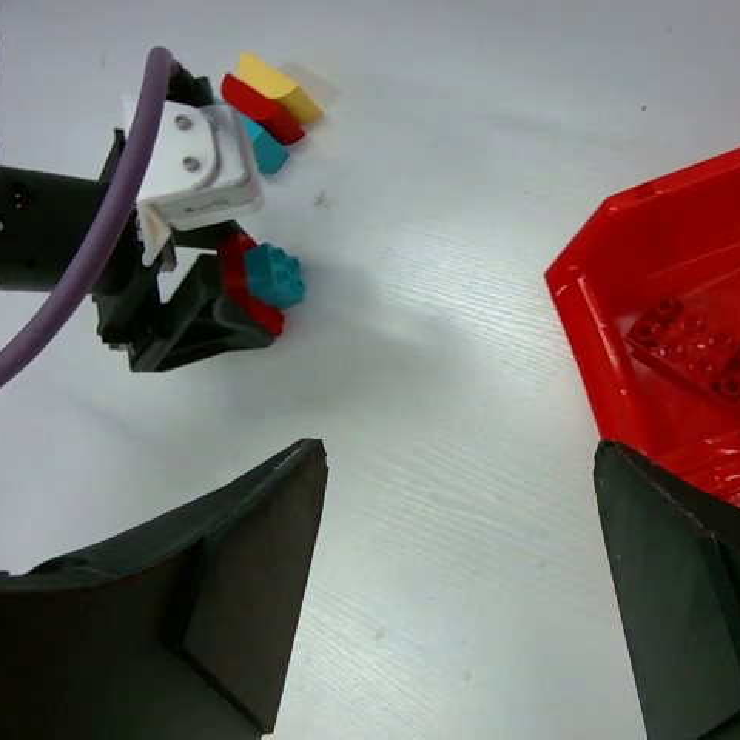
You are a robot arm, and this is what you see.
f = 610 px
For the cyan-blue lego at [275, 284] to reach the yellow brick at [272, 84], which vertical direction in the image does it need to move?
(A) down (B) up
(B) up
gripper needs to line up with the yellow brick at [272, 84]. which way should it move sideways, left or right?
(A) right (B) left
(B) left
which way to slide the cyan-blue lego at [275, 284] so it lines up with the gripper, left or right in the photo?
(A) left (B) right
(B) right
